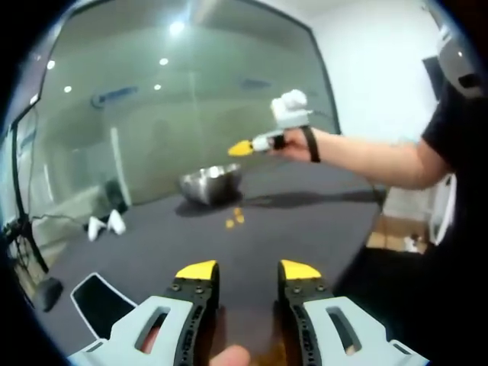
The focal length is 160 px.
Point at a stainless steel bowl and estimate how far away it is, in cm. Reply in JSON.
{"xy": [212, 186], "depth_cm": 37.6}
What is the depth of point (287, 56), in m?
0.971
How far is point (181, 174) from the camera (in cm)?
72.9
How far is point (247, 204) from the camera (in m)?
0.411
